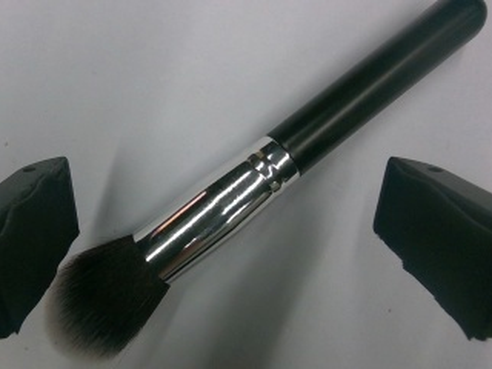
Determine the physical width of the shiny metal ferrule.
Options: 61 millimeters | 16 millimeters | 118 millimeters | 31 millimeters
16 millimeters
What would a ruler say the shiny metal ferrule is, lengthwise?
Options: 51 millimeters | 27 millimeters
51 millimeters
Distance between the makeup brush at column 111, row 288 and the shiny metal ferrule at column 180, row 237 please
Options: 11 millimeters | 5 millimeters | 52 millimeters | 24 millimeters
24 millimeters
